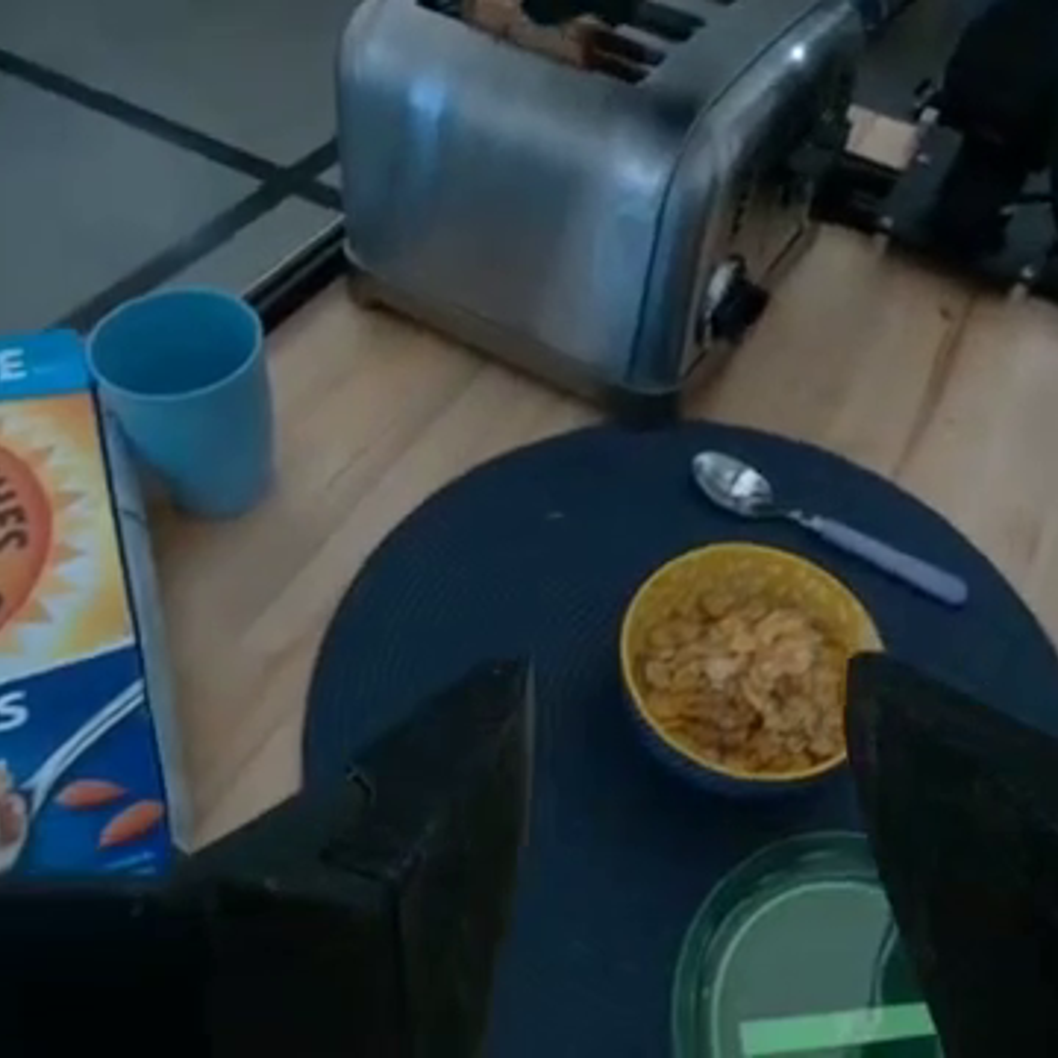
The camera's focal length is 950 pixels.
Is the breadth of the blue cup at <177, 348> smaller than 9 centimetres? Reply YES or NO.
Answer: YES
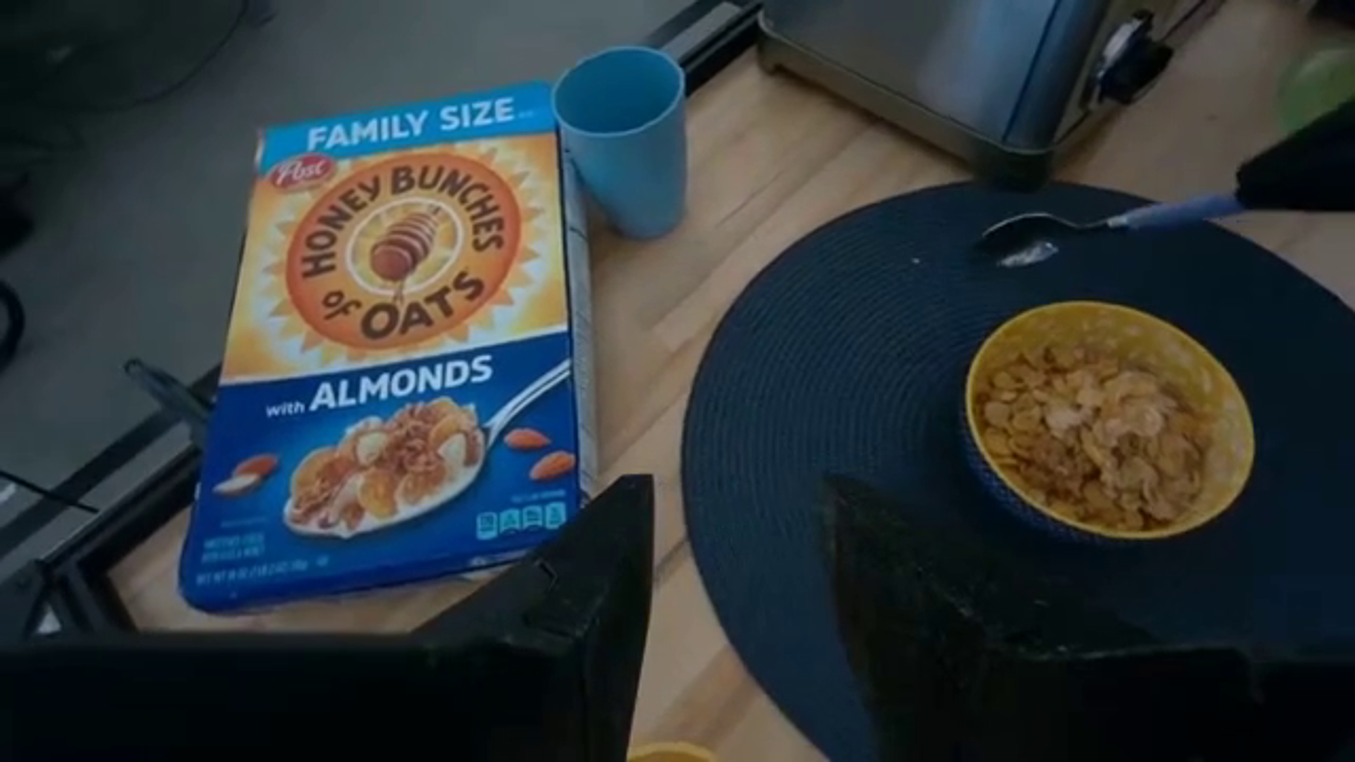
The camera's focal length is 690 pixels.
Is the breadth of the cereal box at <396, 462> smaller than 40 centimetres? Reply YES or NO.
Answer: YES
